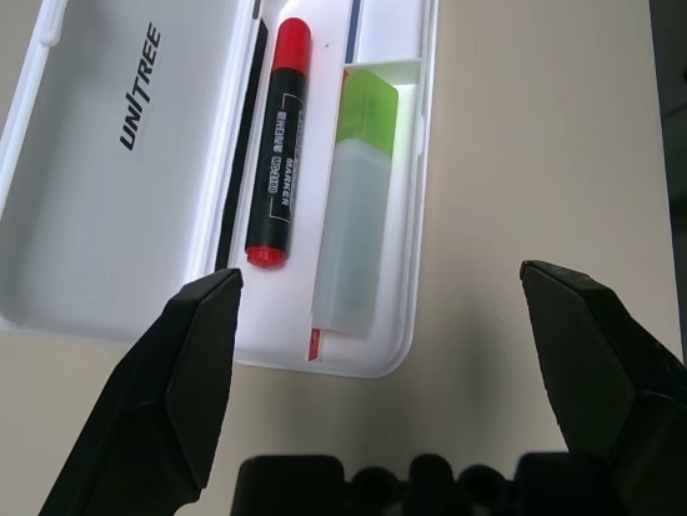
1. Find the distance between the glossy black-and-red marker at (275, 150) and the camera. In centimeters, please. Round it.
22
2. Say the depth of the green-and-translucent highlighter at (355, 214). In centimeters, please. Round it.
20
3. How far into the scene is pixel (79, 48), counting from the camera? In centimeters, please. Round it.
16
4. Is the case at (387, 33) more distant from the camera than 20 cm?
Yes.
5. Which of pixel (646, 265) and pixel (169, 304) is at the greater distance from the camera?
pixel (646, 265)
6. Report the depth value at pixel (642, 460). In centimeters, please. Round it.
8
